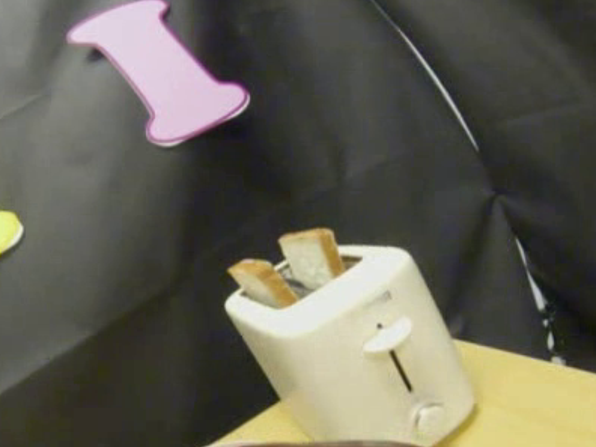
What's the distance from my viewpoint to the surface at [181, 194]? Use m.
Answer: 0.644 meters
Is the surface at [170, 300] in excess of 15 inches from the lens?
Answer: yes
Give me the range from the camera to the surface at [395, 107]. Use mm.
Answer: 811 millimeters
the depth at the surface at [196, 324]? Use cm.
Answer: 61.1 centimeters
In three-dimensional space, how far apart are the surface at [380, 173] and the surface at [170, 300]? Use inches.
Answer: 15.5 inches
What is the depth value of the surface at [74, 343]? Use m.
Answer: 0.544 meters
